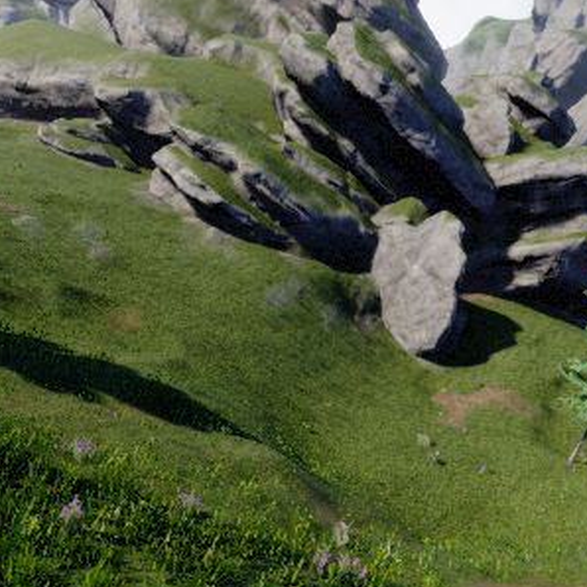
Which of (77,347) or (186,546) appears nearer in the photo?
(186,546)

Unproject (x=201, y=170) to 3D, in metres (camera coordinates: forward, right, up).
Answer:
(40.75, -5.29, 7.71)

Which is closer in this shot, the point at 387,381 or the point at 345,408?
the point at 345,408

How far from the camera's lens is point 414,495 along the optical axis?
86.1 feet

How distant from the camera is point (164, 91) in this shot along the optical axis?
158 feet

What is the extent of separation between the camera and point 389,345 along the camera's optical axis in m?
39.0

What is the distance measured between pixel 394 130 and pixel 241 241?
1297 cm

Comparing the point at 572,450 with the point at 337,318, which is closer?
the point at 572,450

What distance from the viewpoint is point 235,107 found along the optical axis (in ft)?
161

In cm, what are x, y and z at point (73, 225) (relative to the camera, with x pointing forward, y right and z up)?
(3529, -1081, 360)

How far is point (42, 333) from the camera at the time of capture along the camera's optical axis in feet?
84.3

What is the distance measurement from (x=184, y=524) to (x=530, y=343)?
3037cm

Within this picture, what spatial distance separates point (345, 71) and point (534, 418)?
2612cm

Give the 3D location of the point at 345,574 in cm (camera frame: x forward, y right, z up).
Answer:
(1461, 129, -633)

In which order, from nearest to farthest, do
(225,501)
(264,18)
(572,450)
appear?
(225,501) < (572,450) < (264,18)

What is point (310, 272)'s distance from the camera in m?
39.4

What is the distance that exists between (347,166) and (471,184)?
9.02 meters

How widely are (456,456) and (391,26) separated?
4801 cm

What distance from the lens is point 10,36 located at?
179ft

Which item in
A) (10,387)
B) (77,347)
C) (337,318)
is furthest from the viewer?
(337,318)

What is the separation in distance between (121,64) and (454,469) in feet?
130

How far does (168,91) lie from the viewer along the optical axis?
48235mm

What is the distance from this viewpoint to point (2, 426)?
18.2m
